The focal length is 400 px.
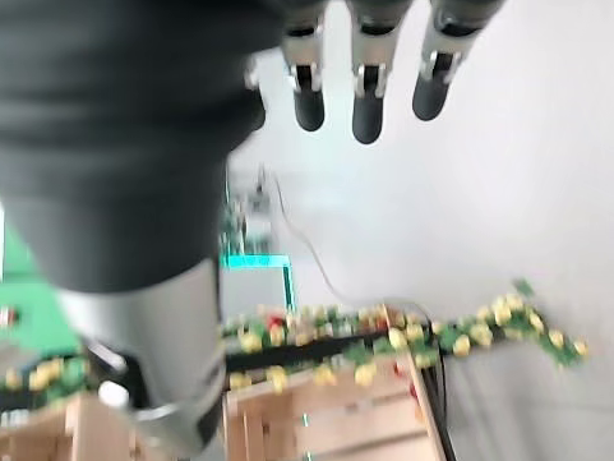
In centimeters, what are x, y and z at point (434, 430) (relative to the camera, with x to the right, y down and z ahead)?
(20.8, 32.5, 66.2)

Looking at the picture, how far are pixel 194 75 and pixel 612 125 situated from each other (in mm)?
898

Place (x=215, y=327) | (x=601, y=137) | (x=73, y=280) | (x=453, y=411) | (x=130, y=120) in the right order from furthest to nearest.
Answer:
(x=453, y=411) → (x=601, y=137) → (x=215, y=327) → (x=73, y=280) → (x=130, y=120)

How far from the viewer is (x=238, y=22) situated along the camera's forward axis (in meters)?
0.060

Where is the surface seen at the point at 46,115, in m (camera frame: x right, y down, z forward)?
(-0.038, -0.017, 0.059)

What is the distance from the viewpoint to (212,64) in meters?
0.062

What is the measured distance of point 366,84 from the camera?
0.158 metres

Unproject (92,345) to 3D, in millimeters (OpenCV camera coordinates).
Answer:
(-58, 31, 112)

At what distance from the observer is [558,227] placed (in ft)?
2.713

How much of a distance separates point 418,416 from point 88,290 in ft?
2.601

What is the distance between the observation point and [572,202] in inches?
31.44

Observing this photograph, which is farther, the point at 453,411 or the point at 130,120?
the point at 453,411

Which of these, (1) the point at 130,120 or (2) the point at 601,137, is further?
(2) the point at 601,137

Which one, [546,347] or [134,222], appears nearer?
[134,222]

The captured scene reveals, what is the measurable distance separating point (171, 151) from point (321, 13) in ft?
0.261

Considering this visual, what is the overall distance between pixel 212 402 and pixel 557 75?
96.1 cm

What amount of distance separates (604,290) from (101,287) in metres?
0.888

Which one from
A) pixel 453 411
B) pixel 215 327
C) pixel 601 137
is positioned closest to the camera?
pixel 215 327

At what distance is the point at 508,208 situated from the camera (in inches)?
37.22

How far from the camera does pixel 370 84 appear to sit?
158 millimetres

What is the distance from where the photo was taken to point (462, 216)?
109.2 centimetres

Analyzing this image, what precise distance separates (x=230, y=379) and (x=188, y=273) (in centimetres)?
61.9

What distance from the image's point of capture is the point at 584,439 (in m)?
0.780
